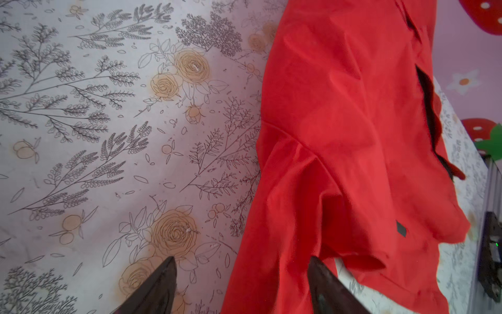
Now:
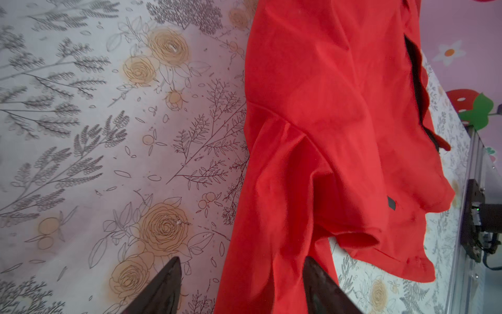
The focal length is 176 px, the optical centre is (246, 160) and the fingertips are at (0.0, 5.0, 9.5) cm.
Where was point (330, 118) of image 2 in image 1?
[340, 141]
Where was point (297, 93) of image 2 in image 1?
[310, 117]
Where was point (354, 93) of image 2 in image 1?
[364, 119]
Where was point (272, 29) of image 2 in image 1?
[288, 57]
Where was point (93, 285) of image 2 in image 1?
[104, 284]
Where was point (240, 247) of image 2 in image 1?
[247, 258]
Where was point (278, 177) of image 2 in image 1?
[289, 194]
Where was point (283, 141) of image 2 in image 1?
[295, 160]
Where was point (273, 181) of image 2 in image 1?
[283, 198]
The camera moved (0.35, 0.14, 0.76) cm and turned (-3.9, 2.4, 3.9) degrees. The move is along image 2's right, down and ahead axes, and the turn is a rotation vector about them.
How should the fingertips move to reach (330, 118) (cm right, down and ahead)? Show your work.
Match in image 1: (340, 141)
Lens distortion: small
Without the rotation = (340, 141) rotated by (3.9, -2.4, -3.9) degrees = (330, 123)
Disparity in y = 123 − 118 = 5 px, too small to triangulate
Depth by eye ≈ 14.1 cm
Right of the camera ≈ 6.7 cm
Down from the camera ≈ -3.2 cm
From the fingertips = (right, down, depth) − fingertips = (6.7, -3.2, 14.1) − (0.0, 5.0, 9.5) = (6.7, -8.2, 4.6) cm
Is that point where the fingertips would close? no
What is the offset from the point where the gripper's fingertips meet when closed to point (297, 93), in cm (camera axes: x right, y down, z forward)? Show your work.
Match in image 1: (310, 117)
Lens distortion: small
Without the rotation = (310, 117) rotated by (3.9, -2.4, -3.9) degrees = (299, 101)
Disparity in y = 101 − 93 = 8 px, too small to triangulate
Depth by eye ≈ 13.9 cm
Right of the camera ≈ 4.0 cm
Down from the camera ≈ -5.0 cm
From the fingertips = (right, down, depth) − fingertips = (4.0, -5.0, 13.9) − (0.0, 5.0, 9.5) = (4.0, -10.0, 4.4) cm
Is that point where the fingertips would close? no
